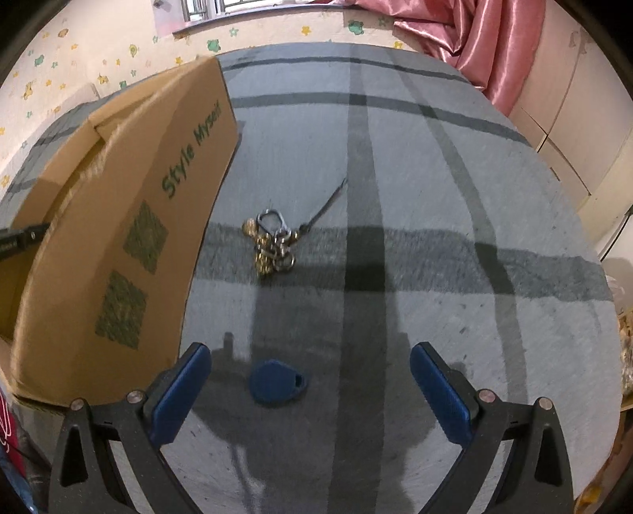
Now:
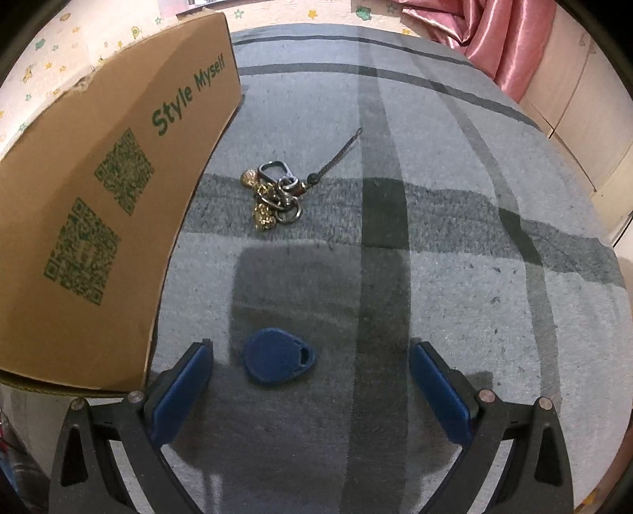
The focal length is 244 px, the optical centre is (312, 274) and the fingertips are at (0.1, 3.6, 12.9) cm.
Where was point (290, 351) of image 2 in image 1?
[287, 378]
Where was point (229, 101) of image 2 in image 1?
[227, 145]
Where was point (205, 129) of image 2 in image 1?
[208, 181]
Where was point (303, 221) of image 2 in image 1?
[296, 269]
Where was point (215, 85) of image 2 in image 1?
[213, 134]
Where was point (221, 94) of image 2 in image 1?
[219, 141]
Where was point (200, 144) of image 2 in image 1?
[204, 197]
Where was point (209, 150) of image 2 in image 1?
[212, 200]
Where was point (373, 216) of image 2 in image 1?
[355, 263]
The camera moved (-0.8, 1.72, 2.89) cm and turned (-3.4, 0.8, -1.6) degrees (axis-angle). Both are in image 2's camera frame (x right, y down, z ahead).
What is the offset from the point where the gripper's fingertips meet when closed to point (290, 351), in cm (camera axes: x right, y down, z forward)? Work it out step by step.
In image 1: (287, 378)
Lens distortion: too large to triangulate
Depth ≈ 10.3 cm
Right of the camera ≈ -0.9 cm
Down from the camera ≈ 3.4 cm
Offset = (right, down, depth) - fingertips = (-0.9, 3.4, 10.3) - (0.1, 3.6, 12.9) = (-1.0, -0.2, -2.6) cm
Is that point where the fingertips would close? yes
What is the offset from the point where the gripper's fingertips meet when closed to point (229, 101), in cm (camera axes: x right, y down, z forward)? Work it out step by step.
In image 1: (227, 145)
Lens distortion: too large to triangulate
Depth ≈ 17.9 cm
Right of the camera ≈ -7.9 cm
Down from the camera ≈ -16.5 cm
Offset = (right, down, depth) - fingertips = (-7.9, -16.5, 17.9) - (0.1, 3.6, 12.9) = (-8.0, -20.1, 5.0) cm
Is that point where the fingertips would close? no
